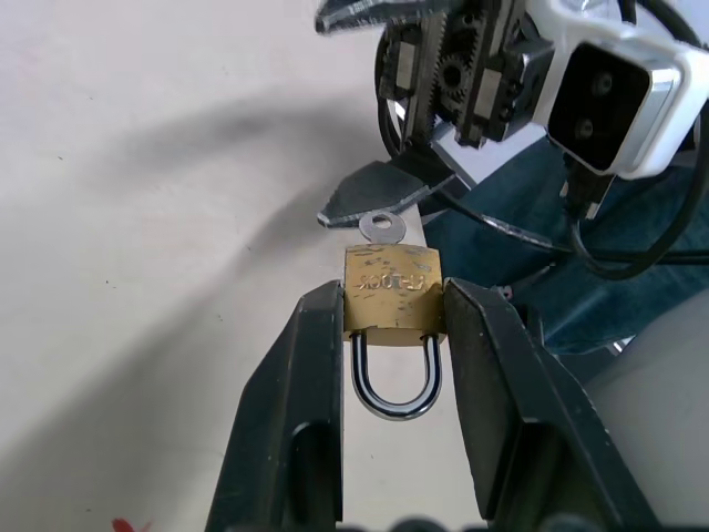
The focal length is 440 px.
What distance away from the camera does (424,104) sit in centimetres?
18.2

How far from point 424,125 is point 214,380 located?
13.3cm

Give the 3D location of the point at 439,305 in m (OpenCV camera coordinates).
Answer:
(0.020, 0.009, 0.102)

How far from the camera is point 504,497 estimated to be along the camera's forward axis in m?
0.068

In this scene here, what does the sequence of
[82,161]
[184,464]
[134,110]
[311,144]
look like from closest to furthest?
[184,464] → [82,161] → [134,110] → [311,144]

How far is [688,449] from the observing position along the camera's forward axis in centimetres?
23.0

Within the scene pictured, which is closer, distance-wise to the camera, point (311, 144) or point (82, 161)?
point (82, 161)

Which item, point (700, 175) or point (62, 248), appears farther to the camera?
point (700, 175)

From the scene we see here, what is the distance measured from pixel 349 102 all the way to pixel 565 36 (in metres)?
0.181

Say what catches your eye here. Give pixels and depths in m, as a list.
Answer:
- brass padlock [392,298]: 0.100 m
- key [382,226]: 0.123 m

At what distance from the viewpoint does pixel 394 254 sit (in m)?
0.106

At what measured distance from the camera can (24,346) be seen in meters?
0.107

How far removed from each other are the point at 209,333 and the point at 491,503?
0.105 meters

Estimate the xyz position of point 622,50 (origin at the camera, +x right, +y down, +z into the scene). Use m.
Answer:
(0.087, -0.071, 0.140)

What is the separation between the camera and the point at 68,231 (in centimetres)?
12.9

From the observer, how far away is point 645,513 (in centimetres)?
5.4

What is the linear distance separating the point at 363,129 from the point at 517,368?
0.267m

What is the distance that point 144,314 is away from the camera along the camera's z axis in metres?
0.133
